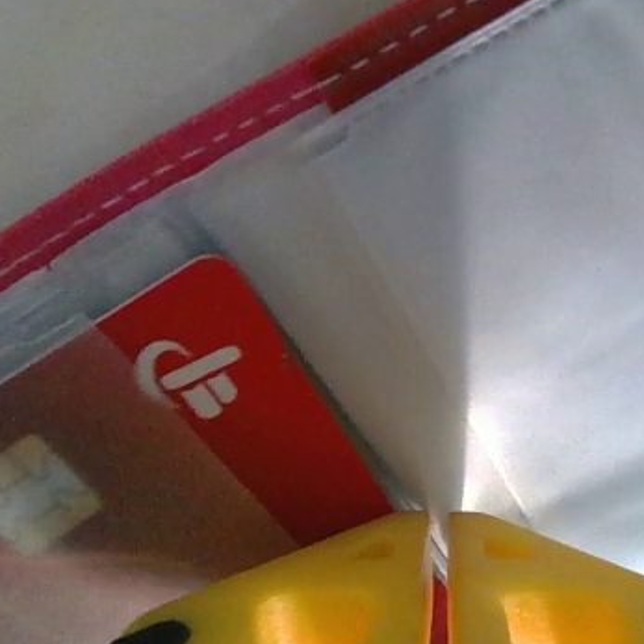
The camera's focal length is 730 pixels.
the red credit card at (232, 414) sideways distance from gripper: Left by 2 centimeters
